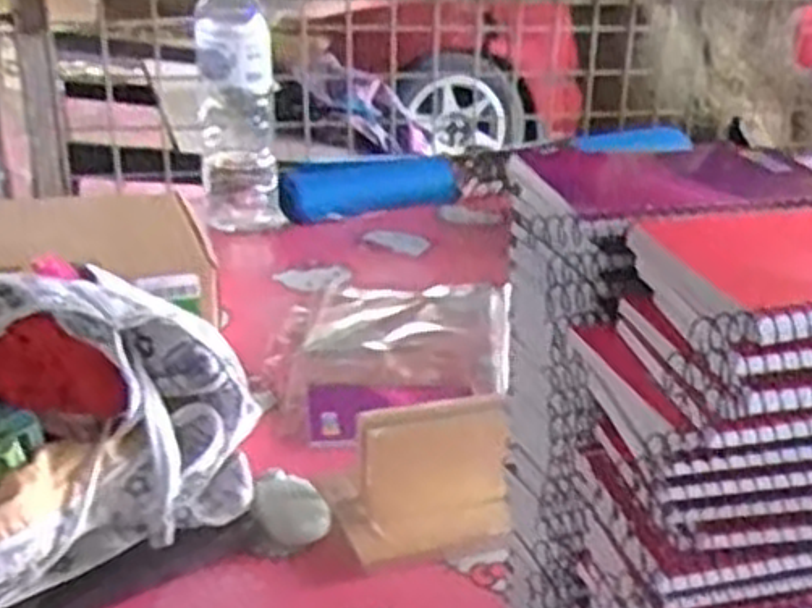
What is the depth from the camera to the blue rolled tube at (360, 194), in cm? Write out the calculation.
Edge pixels: (279, 198), (457, 172)
True span across the view ≈ 20.8 cm
Span in pixels = √((457 - 279)² + (198 - 172)²) = 180 px
Focal length ≈ 1080 px
Depth = focal length · true span / span in pixels = 1080 · 20.8 / 180 = 124.8 cm
